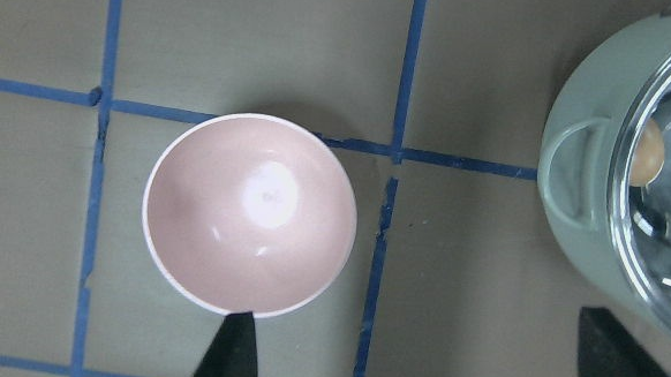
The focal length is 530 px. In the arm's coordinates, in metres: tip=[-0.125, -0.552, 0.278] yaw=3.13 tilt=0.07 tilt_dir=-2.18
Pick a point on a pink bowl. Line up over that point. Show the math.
Pink bowl: at (249, 205)
Spot straight below the gripper: (376, 185)
Offset right in the picture ≈ -0.104 m
Offset up in the picture ≈ -0.012 m
Picture right, in the arm's axes = (cos(yaw), sin(yaw)) = (cos(3.13), sin(3.13)) = (-1.000, 0.012)
Picture up, in the arm's axes = (-sin(yaw), cos(yaw)) = (-0.012, -1.000)
Move = offset right × picture right + offset up × picture up = -0.104 × (-1.000, 0.012) + (-0.012) × (-0.012, -1.000) = (0.104, 0.011) m
Target = tip + move = (-0.125, -0.552) + (0.104, 0.011) = (-0.021, -0.541) m
Distance to move = √(0.104² + 0.011²) = 0.105 m
Already lined up (within 0.02 m)? 0.105 ≥ 0.02, so no
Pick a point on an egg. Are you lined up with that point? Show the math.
Egg: at (647, 163)
Spot straight below the gripper: (376, 185)
Offset right in the picture ≈ 0.188 m
Offset up in the picture ≈ 0.021 m
Picture right, in the arm's axes = (cos(yaw), sin(yaw)) = (cos(3.13), sin(3.13)) = (-1.000, 0.012)
Picture up, in the arm's axes = (-sin(yaw), cos(yaw)) = (-0.012, -1.000)
Move = offset right × picture right + offset up × picture up = 0.188 × (-1.000, 0.012) + 0.021 × (-0.012, -1.000) = (-0.188, -0.019) m
Target = tip + move = (-0.125, -0.552) + (-0.188, -0.019) = (-0.313, -0.571) m
Distance to move = √((-0.188)² + (-0.019)²) = 0.189 m
Lined up (within 0.02 m)? 0.189 ≥ 0.02, so no
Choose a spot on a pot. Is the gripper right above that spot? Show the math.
Pot: at (654, 243)
Spot straight below the gripper: (376, 185)
Offset right in the picture ≈ 0.209 m
Offset up in the picture ≈ -0.045 m
Picture right, in the arm's axes = (cos(yaw), sin(yaw)) = (cos(3.13), sin(3.13)) = (-1.000, 0.012)
Picture up, in the arm's axes = (-sin(yaw), cos(yaw)) = (-0.012, -1.000)
Move = offset right × picture right + offset up × picture up = 0.209 × (-1.000, 0.012) + (-0.045) × (-0.012, -1.000) = (-0.208, 0.048) m
Target = tip + move = (-0.125, -0.552) + (-0.208, 0.048) = (-0.333, -0.504) m
Distance to move = √((-0.208)² + 0.048²) = 0.213 m
Lined up (within 0.02 m)? 0.213 ≥ 0.02, so no
